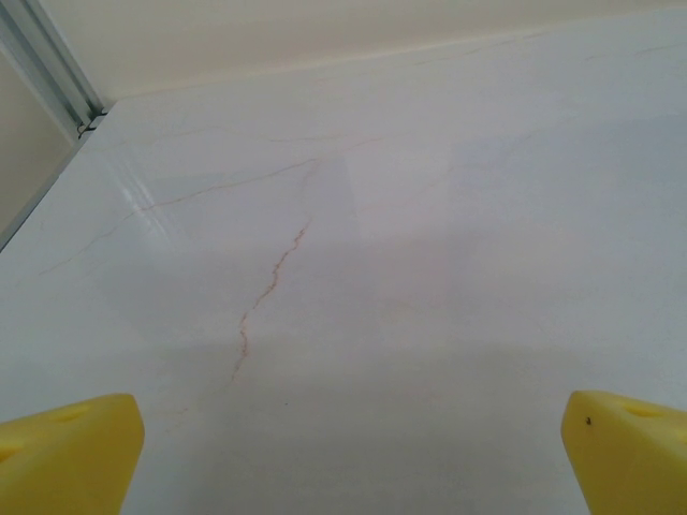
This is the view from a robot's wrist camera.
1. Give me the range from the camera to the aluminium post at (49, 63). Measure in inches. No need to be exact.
That's 16 inches.
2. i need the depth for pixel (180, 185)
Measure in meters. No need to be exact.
About 0.31 meters.
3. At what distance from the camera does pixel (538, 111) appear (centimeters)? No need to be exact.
Around 30 centimeters.
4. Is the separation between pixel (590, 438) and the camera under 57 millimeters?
No.
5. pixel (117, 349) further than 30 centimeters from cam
No.
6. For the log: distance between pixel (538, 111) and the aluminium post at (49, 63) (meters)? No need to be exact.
About 0.45 meters.
